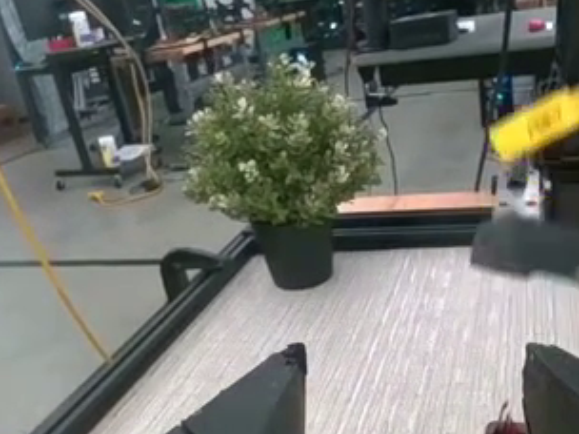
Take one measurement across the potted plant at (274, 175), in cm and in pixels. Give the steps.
True span ≈ 15.0 cm
Endpoints: (233, 216), (349, 101)
Span in pixels = √((349 − 233)² + (216 − 101)²) = 163 px
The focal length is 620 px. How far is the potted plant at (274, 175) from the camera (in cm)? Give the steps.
Depth = focal length × true span ÷ span in pixels = 620 × 15.0 ÷ 163 = 57.1 cm
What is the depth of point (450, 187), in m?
3.014
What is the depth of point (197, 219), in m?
3.456
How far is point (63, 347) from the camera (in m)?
2.363
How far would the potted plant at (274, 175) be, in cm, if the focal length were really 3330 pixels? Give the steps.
Depth = focal length × true span ÷ span in pixels = 3330 × 15.0 ÷ 163 = 306.4 cm
